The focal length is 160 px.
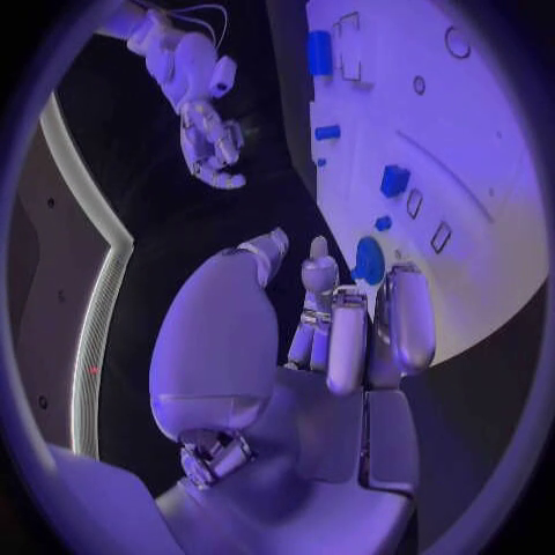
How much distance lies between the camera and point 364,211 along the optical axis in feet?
0.673

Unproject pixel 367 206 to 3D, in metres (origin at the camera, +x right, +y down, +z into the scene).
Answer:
(0.122, -0.082, 0.196)

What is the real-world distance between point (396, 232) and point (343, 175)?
0.418 ft

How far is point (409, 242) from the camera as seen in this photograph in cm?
13.1

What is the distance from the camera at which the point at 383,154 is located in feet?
0.425

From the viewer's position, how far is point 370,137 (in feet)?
0.454

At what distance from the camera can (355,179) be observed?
0.202 m

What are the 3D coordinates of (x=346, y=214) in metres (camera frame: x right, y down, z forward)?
(0.119, -0.093, 0.265)

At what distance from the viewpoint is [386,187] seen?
0.394 ft

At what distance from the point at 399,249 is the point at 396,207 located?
39 mm

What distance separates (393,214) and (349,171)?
0.100 metres

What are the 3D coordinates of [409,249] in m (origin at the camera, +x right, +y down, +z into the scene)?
(0.137, -0.024, 0.134)

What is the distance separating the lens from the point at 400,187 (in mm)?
117

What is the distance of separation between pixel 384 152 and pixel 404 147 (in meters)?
0.030

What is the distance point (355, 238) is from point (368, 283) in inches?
2.68

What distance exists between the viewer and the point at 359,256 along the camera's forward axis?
0.231 m

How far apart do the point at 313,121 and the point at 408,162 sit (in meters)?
0.247

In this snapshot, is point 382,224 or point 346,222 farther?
point 346,222

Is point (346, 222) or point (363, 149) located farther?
point (346, 222)

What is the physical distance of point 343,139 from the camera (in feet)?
0.629
